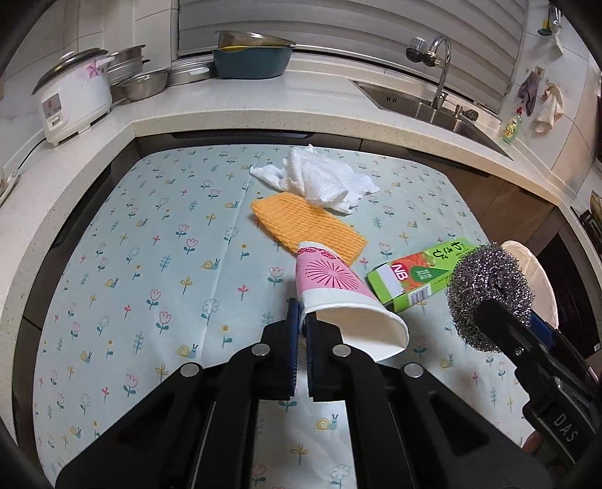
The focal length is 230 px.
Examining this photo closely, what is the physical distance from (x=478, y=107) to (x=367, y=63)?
2.154 ft

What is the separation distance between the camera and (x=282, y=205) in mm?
277

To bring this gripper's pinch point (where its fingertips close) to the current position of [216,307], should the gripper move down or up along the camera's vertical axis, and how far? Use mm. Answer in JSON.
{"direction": "down", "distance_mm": 26}

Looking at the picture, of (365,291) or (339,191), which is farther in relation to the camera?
(339,191)

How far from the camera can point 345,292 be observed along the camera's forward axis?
0.121 metres

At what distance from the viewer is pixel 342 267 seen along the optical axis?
6.16 inches

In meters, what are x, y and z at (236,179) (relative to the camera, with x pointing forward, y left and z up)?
(0.339, 0.101, 0.100)

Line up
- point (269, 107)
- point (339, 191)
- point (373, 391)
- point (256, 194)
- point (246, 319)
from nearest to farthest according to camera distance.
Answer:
1. point (373, 391)
2. point (246, 319)
3. point (339, 191)
4. point (256, 194)
5. point (269, 107)

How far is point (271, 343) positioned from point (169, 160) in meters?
0.432

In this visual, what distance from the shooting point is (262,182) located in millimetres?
337

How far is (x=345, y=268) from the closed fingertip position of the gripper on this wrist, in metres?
0.043

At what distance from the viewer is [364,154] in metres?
0.429

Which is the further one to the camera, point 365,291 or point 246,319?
point 246,319

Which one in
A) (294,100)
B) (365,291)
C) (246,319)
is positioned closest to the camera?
(365,291)

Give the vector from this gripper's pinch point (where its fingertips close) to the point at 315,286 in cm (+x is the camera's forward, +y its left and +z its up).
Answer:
(-0.6, -0.8, 1.2)

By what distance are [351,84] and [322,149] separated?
452 mm

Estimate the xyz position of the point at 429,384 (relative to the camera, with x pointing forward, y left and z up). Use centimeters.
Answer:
(5.4, -4.0, -4.3)

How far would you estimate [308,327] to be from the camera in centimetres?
9.2

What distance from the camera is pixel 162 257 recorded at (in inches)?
9.32

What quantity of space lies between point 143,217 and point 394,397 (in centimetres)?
34.7

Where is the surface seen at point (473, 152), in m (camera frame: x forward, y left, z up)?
(0.420, -0.423, 0.225)

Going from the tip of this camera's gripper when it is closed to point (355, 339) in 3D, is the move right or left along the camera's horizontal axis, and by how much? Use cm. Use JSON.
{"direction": "right", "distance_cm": 3.3}

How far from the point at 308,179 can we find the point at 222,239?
13.0 cm

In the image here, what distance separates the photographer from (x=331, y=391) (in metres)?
0.063

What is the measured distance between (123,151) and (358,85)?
736 mm

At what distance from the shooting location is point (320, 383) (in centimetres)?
6.4

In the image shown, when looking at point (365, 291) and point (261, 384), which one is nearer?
point (261, 384)
